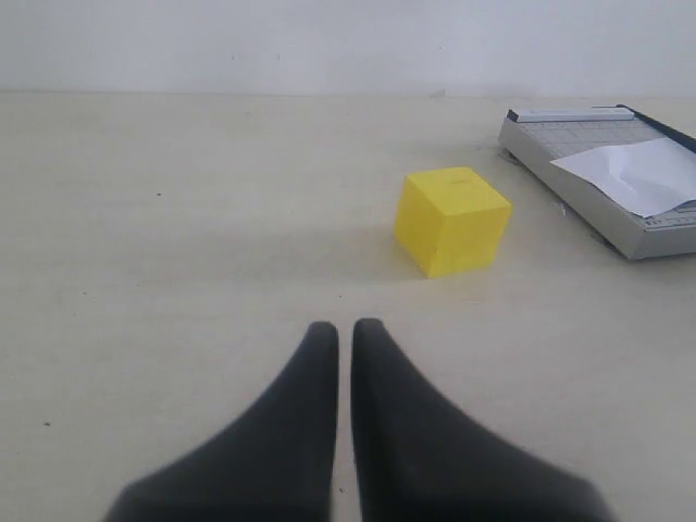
(1) Compute the distance between the fingertips and the cube at pixel (451, 221). Use centimetres.
Solution: 26.8 centimetres
